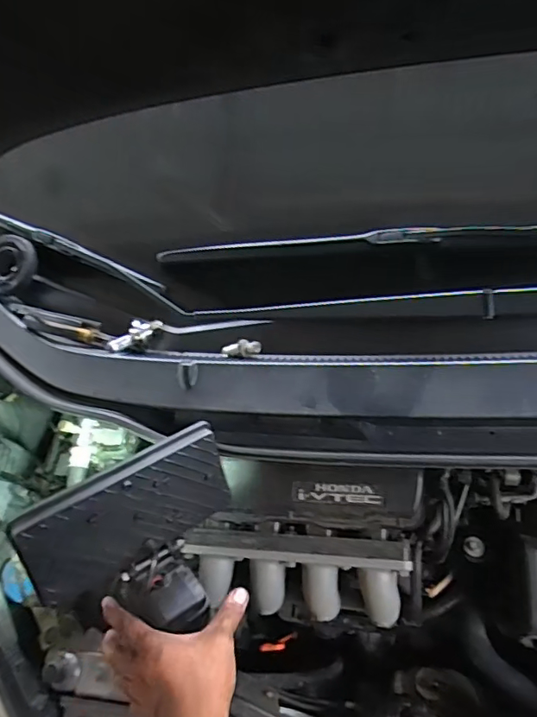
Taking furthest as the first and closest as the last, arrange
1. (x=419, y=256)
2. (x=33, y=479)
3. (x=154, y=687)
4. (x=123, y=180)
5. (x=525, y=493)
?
(x=419, y=256)
(x=33, y=479)
(x=123, y=180)
(x=525, y=493)
(x=154, y=687)

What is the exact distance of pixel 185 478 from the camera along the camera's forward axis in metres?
0.552

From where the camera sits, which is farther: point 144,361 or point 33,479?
point 33,479

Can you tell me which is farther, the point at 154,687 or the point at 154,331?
the point at 154,331

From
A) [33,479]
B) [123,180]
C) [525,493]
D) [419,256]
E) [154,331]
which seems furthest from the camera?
[419,256]

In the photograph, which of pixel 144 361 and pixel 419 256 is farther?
pixel 419 256

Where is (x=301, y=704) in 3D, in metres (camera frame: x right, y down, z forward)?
(0.042, 0.436, 0.648)

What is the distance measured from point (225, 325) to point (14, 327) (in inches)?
11.45

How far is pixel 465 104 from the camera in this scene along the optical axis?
0.771 m

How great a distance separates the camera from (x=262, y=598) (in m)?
0.668

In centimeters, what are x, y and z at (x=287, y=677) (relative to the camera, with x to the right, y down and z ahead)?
(2.7, 44.1, 71.0)

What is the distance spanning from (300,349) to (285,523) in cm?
22.2

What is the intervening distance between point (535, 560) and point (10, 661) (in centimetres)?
66.6

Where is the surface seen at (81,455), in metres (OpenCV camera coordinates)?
(-0.277, 0.144, 0.760)

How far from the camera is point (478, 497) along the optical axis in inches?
24.76

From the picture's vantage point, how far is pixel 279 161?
2.685ft

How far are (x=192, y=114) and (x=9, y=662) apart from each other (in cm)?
78.4

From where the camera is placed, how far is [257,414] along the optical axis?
0.591 meters

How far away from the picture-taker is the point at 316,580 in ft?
2.104

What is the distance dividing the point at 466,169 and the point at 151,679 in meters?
0.800

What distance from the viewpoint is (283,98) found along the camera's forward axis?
0.755 meters

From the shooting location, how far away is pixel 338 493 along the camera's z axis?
0.631 meters

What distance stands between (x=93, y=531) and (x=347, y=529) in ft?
0.981
